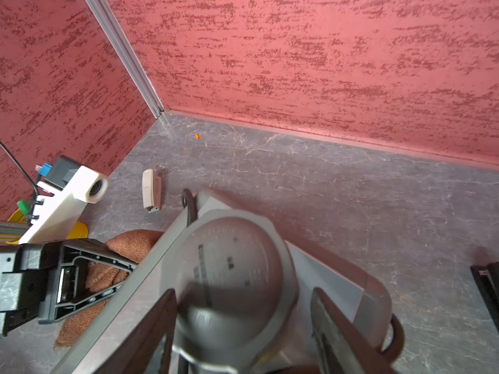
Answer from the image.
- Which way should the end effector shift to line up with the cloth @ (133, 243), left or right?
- Left
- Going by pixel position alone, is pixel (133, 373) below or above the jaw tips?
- Below
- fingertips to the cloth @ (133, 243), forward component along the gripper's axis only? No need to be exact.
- Approx. 10 centimeters
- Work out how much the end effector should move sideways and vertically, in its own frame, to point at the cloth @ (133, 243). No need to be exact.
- Left: 11 centimeters, down: 6 centimeters
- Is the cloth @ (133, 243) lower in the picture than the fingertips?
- No
